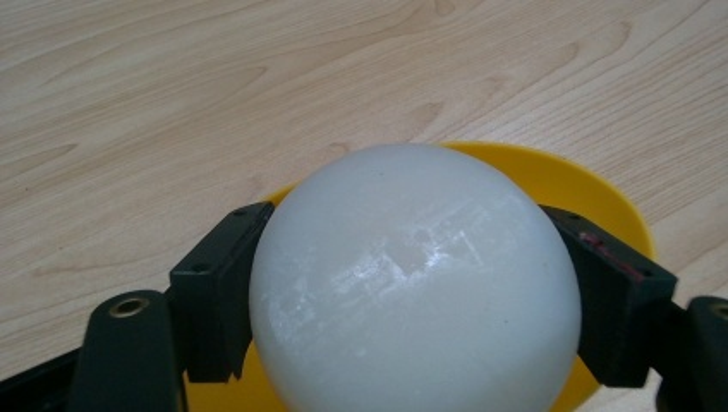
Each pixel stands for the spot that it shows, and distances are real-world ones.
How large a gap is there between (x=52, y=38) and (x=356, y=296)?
246mm

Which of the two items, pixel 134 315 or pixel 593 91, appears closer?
pixel 134 315

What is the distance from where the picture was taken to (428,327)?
0.063m

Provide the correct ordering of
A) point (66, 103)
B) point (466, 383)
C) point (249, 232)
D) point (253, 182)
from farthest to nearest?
1. point (66, 103)
2. point (253, 182)
3. point (249, 232)
4. point (466, 383)

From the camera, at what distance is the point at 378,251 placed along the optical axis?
0.068 m

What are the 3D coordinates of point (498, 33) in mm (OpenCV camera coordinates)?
(73, -92, 198)

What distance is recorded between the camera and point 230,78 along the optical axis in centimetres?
19.0

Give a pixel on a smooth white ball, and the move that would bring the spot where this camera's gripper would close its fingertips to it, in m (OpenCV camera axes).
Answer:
[414,284], offset (-0.002, 0.007, -0.047)

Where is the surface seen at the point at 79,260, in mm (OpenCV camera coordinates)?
(-117, 23, 152)

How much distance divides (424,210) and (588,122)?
0.145 m

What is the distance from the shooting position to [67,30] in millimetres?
207

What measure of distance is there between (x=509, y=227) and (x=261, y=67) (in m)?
0.164

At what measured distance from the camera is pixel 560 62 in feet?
0.619

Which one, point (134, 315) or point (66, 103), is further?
point (66, 103)

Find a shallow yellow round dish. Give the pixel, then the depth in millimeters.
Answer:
(574,184), 104 millimeters

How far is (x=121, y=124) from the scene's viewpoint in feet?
0.591

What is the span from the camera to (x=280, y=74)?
0.190m

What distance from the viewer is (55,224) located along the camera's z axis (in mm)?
159
